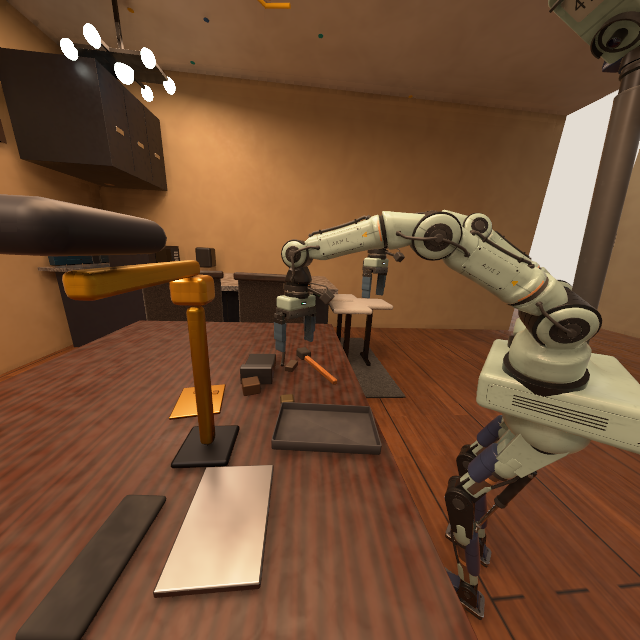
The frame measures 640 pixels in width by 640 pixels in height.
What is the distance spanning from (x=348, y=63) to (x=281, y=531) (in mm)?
3877

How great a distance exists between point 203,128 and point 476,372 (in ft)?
14.331

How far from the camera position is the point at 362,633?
27.8 centimetres

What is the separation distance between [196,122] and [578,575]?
4796 millimetres

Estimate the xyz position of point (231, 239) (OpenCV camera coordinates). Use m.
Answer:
(-1.261, -1.147, 3.438)

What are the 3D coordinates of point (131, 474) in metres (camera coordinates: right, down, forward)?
(-0.356, 0.292, 0.456)

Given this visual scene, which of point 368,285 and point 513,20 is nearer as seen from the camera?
point 368,285

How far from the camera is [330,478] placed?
1.531 ft

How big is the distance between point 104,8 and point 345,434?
12.958ft

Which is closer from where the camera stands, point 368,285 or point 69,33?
point 368,285

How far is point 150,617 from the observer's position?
282mm

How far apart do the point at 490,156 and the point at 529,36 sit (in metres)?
1.348

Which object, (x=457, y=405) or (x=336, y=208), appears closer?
(x=457, y=405)

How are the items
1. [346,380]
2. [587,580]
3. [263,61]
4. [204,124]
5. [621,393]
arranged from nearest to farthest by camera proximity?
[621,393]
[346,380]
[587,580]
[263,61]
[204,124]

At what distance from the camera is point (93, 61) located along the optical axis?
203.6 centimetres

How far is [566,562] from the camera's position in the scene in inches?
38.68

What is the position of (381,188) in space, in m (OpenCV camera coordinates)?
(0.874, -1.868, 3.427)

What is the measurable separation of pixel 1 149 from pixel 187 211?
5.030 feet

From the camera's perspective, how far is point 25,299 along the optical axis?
230.9 centimetres

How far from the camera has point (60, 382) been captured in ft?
2.421

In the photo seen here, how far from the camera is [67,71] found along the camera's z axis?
2.039 meters

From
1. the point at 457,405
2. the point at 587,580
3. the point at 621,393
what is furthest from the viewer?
the point at 457,405

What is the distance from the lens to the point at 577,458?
59.45 inches
